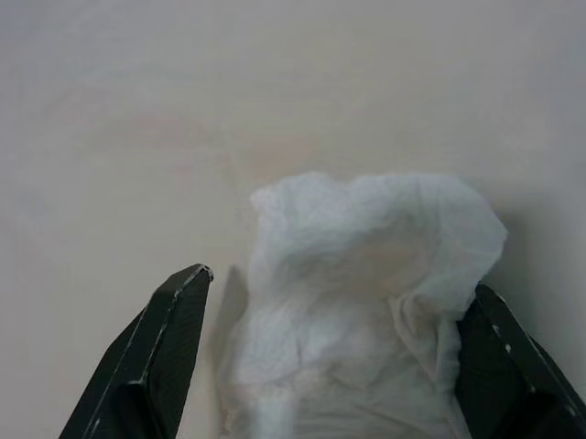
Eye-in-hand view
Which one is farther, camera-wise: pixel (109,369) or pixel (486,146)?
(A) pixel (109,369) (B) pixel (486,146)
Answer:
(B) pixel (486,146)
Along the viewing direction, how far away is the crumpled white tissue at (357,303)?
(A) 0.197m (B) 0.093m
Answer:
(B) 0.093m
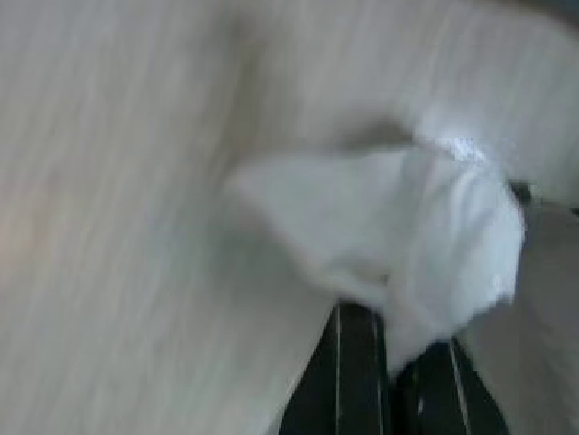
Which one is farther, camera-wise: pixel (198,380) or the crumpled white tissue at (399,229)?
(A) the crumpled white tissue at (399,229) (B) pixel (198,380)
Answer:
(B) pixel (198,380)
Along the viewing direction, how far away is pixel (6,342)?
(A) 0.502m (B) 0.738m (C) 0.342m (D) 0.232m
Answer:
(B) 0.738m
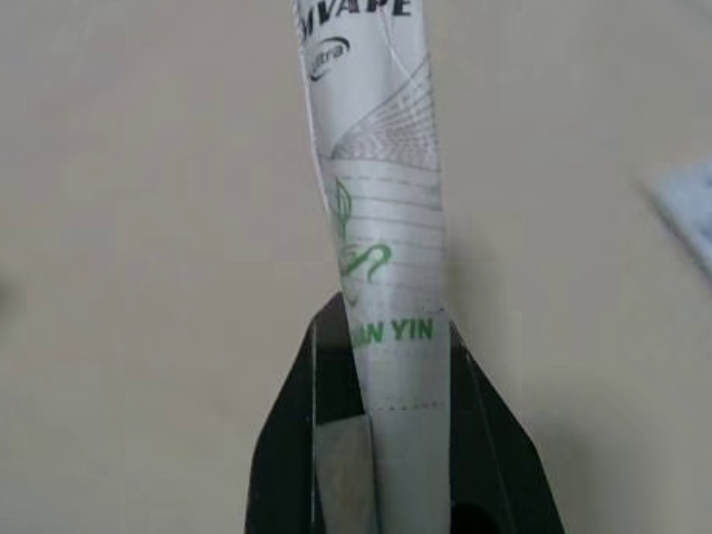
Which one is farther, camera-wise: the flattened white packet at (370,130) or pixel (636,285)?
(A) pixel (636,285) (B) the flattened white packet at (370,130)
Answer:
(A) pixel (636,285)
Along the viewing direction, how far away is pixel (426,116)?
(A) 0.143m (B) 0.074m (C) 0.278m
Answer:
(B) 0.074m
